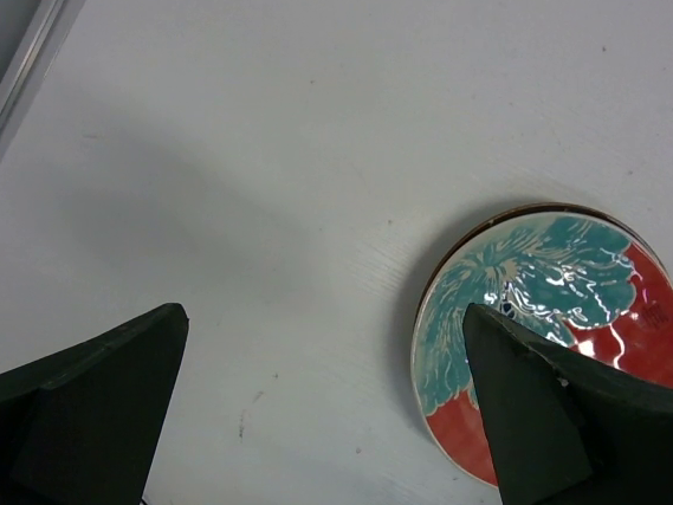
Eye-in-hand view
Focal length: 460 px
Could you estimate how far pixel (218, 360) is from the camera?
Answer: 14.4 inches
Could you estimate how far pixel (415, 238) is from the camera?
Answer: 14.5 inches
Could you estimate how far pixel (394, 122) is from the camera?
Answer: 14.3 inches
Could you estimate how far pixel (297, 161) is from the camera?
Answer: 14.2 inches
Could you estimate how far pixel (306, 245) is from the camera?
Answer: 14.3 inches
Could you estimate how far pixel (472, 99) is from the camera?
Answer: 14.4 inches
